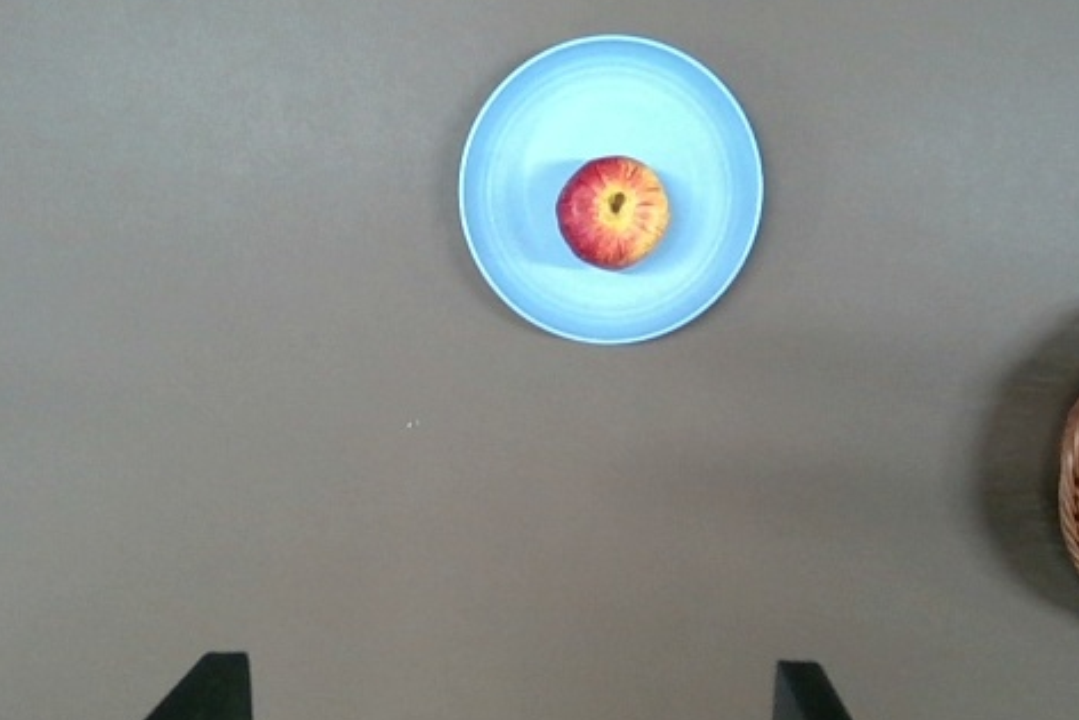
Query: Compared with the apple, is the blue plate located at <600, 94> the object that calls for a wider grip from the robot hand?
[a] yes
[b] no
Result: [a]
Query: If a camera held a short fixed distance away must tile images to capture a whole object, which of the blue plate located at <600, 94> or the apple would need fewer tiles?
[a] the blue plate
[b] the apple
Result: [b]
